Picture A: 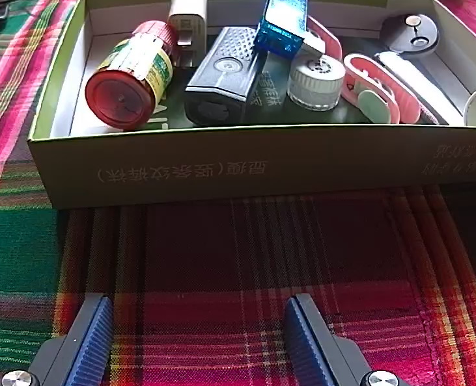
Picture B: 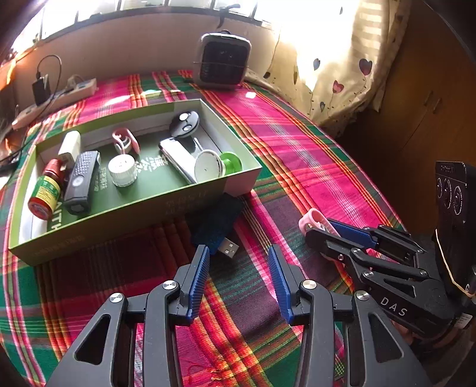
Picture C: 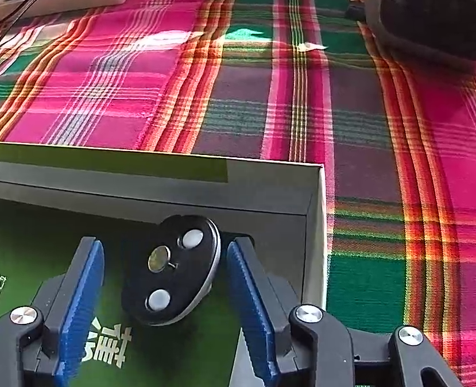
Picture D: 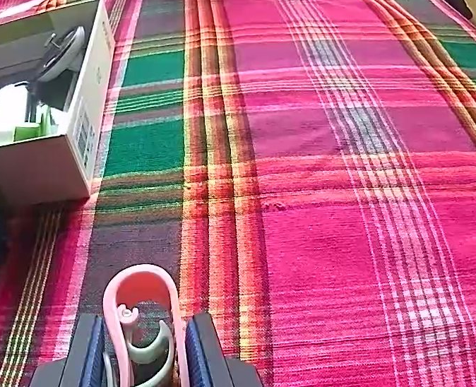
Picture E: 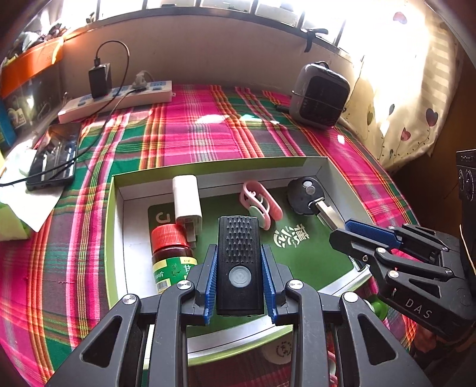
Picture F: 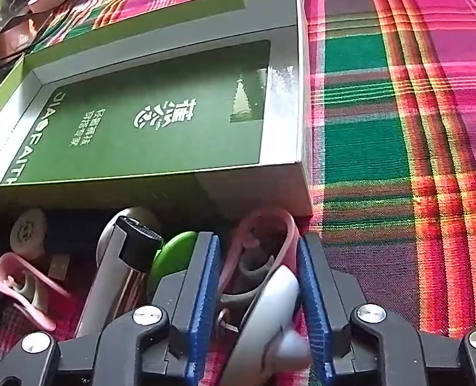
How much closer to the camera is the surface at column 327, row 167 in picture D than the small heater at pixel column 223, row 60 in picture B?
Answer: 11.7 centimetres
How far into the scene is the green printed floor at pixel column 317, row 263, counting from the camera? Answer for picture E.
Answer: 15.8 centimetres
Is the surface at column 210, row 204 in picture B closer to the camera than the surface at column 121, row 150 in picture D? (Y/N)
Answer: Y
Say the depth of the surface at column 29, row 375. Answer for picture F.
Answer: 6.2 centimetres
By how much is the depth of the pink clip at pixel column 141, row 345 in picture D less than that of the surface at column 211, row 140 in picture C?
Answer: 8.1 centimetres
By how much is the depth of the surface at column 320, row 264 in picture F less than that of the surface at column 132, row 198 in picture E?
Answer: 5.5 centimetres
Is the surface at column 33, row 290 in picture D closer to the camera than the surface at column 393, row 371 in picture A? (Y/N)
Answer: N
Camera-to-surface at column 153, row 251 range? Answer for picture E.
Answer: 11.3 centimetres
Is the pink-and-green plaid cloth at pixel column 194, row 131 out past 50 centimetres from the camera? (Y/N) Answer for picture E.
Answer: N
